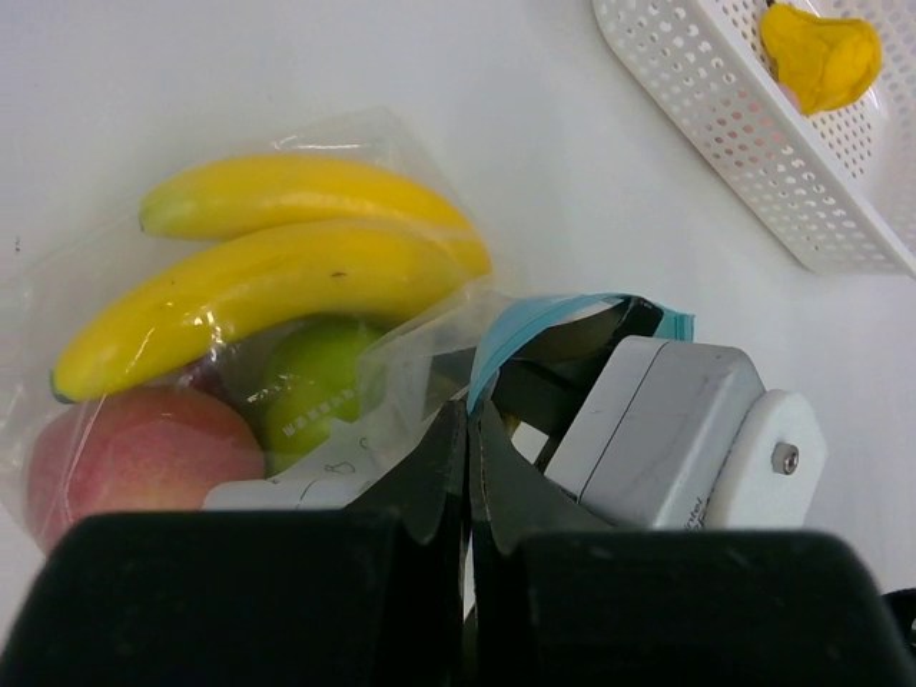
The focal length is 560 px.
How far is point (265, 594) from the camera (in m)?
0.031
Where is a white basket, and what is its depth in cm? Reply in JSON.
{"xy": [827, 179], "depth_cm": 32.6}
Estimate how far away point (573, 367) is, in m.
0.178
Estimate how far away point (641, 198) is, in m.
0.365
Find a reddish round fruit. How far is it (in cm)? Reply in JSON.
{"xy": [140, 450], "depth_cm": 19.4}
